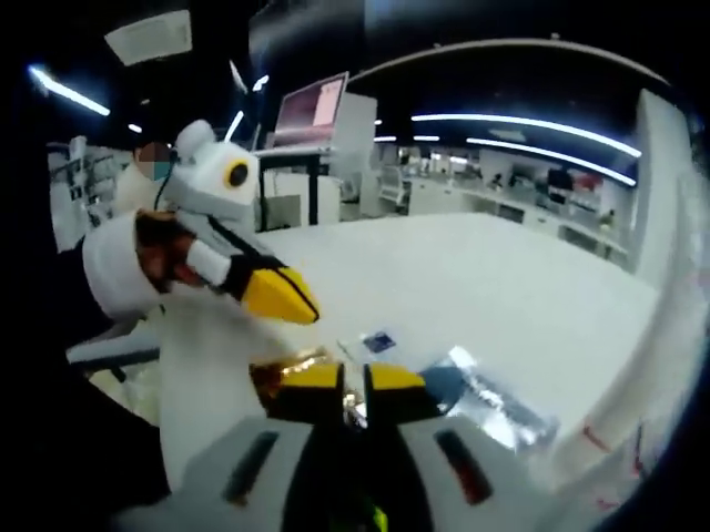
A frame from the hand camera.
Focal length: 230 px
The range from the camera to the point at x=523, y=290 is 29.3 centimetres.
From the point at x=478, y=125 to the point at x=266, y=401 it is 557.3 centimetres.
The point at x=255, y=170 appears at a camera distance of 19.0 centimetres.
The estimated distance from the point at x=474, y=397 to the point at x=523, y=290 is 24.2 centimetres.
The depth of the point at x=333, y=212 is 210.8 centimetres.
